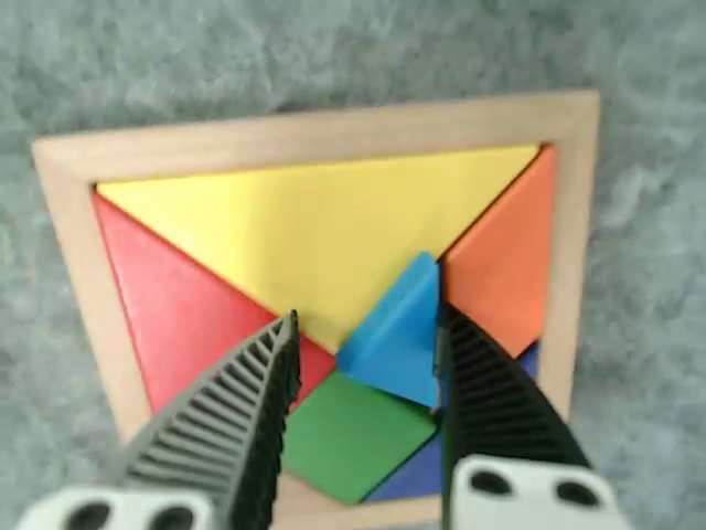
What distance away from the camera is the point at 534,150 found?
10.4 cm

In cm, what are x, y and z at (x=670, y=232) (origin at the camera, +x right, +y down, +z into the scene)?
(7.6, -0.6, 11.7)

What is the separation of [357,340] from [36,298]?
0.079m

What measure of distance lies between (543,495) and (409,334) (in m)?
0.049

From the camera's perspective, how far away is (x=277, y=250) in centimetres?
11.2

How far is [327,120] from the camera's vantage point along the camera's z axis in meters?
0.100

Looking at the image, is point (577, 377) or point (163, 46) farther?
point (577, 377)

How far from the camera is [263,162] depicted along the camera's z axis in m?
0.104

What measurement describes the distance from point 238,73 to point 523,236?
0.232ft

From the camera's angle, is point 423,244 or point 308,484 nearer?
point 423,244

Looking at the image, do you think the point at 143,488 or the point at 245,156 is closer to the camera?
the point at 143,488

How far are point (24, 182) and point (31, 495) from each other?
9.9 cm

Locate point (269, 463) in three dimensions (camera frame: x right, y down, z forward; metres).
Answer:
(-0.013, 0.036, 0.090)

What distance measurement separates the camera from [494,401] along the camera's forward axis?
3.60 inches

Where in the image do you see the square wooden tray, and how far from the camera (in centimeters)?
(321, 126), 10.1 centimeters

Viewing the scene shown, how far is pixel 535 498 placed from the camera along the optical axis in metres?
0.069

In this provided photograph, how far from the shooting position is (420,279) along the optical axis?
109 millimetres

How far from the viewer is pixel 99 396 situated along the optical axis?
0.136 m

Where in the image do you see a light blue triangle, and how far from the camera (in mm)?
(392, 337), 113 mm
